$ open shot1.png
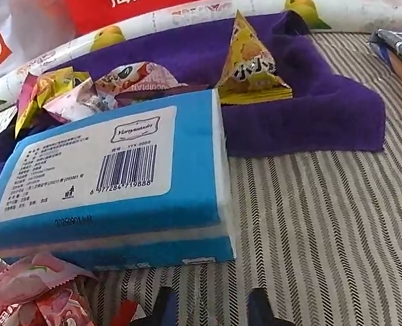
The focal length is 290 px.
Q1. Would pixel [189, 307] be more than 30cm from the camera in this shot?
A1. No

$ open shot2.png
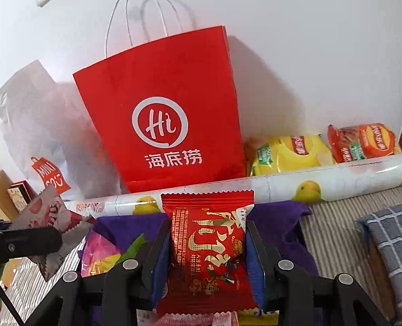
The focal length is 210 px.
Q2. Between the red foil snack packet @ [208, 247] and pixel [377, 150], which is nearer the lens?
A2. The red foil snack packet @ [208, 247]

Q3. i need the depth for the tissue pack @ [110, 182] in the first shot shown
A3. Approximately 13.8cm

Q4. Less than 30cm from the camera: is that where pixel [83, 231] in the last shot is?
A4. Yes

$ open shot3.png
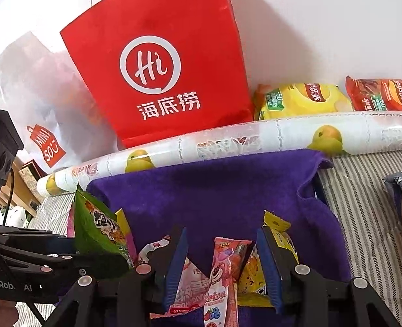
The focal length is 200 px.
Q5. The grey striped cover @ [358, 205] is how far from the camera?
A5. Approximately 17.9cm

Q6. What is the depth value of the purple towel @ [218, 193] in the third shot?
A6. Approximately 24.5cm

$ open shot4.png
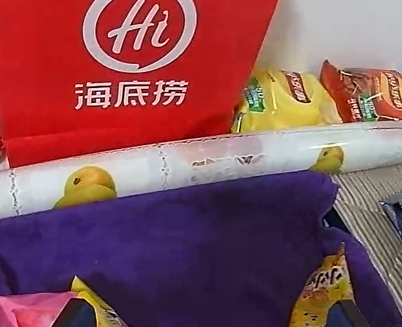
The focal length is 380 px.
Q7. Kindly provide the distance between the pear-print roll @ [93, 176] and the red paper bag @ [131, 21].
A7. Approximately 12.2cm

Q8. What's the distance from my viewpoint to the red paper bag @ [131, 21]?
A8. Approximately 26.2cm

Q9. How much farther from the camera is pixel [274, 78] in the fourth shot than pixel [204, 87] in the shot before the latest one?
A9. 20.1cm

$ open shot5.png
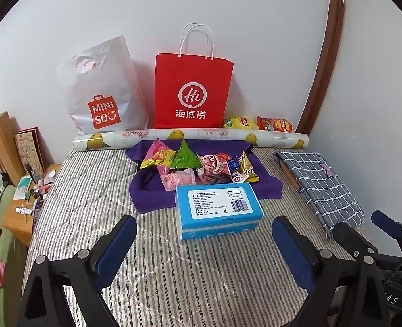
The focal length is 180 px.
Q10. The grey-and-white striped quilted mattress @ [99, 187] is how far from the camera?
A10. Approximately 37.6cm

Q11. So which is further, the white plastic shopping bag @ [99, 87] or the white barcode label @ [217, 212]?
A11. The white plastic shopping bag

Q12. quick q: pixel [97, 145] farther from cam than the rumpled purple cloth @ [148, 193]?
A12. Yes

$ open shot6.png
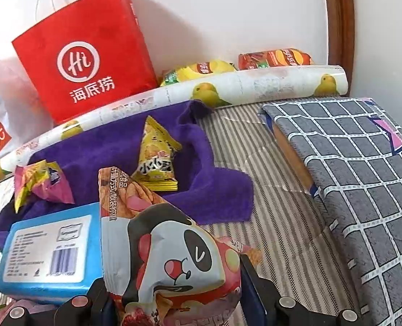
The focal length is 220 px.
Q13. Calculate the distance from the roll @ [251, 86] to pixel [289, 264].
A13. Approximately 29.7cm

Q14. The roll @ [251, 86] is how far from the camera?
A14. Approximately 37.0cm

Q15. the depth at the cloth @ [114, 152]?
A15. Approximately 34.8cm

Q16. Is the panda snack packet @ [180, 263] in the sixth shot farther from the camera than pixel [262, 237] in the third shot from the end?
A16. No

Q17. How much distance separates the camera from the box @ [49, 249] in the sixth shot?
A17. Approximately 15.5cm

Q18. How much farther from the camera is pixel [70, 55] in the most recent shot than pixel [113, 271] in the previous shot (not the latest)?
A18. 25.5cm

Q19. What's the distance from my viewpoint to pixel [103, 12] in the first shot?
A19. Approximately 38.9cm

